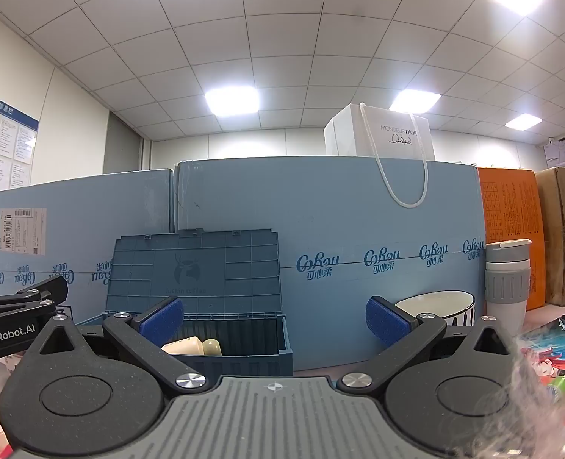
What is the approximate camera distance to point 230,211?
33.4 centimetres

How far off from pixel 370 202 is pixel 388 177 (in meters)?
0.047

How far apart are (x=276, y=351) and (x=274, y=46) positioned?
8.568ft

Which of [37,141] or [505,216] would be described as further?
[37,141]

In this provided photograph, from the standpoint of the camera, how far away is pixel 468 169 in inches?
15.07

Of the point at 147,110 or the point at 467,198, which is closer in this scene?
the point at 467,198

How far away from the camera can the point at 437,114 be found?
3.498 metres

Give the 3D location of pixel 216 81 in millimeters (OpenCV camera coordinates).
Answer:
(-694, -1592, 2700)

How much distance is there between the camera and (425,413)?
4.3 cm

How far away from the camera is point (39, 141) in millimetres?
1698

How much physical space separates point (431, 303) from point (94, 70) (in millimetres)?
3122

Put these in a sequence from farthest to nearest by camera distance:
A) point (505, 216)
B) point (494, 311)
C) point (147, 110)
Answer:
point (147, 110) → point (505, 216) → point (494, 311)

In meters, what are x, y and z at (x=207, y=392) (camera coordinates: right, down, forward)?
(-0.016, 0.036, 0.053)

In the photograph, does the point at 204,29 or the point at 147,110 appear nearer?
the point at 204,29

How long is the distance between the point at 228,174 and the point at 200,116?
3.618m

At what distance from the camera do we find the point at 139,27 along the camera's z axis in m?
1.616

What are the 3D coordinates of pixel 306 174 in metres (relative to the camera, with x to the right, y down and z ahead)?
(0.030, -0.068, 0.348)

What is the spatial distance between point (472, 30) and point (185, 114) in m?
3.486

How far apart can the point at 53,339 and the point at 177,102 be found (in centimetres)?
356.0

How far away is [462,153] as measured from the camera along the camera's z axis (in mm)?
3972

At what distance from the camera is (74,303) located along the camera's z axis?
321mm

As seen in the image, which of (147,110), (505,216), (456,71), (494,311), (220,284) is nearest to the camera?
(220,284)

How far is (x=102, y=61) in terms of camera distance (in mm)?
1910
